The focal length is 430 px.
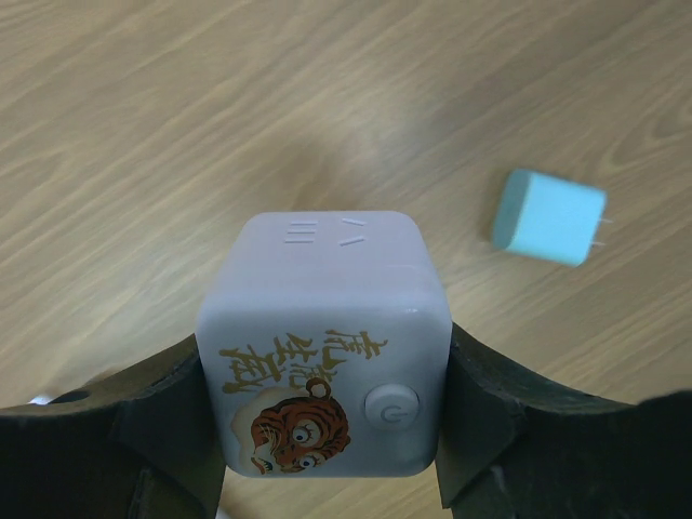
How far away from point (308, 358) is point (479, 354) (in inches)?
1.55

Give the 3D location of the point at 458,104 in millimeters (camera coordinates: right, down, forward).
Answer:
(59, -84, 227)

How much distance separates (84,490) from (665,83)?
0.304 metres

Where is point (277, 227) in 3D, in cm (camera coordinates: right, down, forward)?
(-2.1, -1.0, 12.7)

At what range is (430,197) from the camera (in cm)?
23.5

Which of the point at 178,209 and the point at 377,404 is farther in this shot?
the point at 178,209

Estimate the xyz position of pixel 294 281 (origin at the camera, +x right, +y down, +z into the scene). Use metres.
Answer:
(-0.012, 0.004, 0.099)

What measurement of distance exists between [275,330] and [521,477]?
0.054m

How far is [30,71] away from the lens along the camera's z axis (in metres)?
0.208

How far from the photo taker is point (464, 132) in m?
0.230

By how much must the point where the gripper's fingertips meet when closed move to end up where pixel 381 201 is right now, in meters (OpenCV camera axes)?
(0.023, -0.052, 0.084)

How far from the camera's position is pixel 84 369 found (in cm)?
23.9

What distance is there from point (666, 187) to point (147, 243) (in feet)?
0.965

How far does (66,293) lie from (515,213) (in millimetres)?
243

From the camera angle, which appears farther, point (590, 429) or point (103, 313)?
point (103, 313)

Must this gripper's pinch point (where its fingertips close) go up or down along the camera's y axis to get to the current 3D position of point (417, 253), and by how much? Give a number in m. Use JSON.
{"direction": "up", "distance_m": 0.022}

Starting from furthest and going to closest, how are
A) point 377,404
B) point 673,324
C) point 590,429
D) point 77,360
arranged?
point 673,324
point 77,360
point 377,404
point 590,429

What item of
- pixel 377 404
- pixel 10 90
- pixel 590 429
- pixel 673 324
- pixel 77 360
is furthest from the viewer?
pixel 673 324

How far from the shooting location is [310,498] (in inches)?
10.46

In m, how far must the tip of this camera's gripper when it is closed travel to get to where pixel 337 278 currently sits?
0.051

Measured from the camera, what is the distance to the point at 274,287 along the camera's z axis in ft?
0.318

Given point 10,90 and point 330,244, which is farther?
point 10,90

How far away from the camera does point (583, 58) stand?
0.227 m

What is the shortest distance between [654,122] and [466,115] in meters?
0.109

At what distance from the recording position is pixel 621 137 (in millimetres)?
237

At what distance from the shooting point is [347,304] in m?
0.093

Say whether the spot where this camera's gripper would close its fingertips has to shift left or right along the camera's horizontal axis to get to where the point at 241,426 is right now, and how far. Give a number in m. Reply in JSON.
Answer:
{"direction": "left", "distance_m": 0.021}
